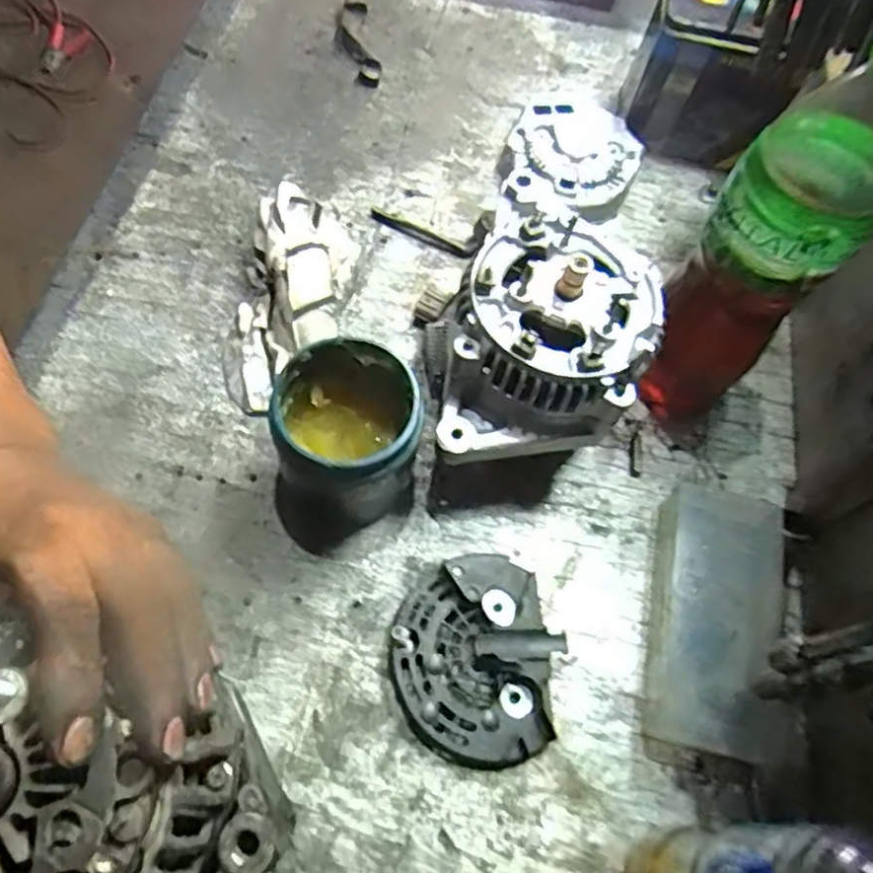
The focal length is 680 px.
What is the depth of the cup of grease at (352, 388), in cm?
43.9
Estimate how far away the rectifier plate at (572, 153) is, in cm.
59.5
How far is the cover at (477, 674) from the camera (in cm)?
41.9
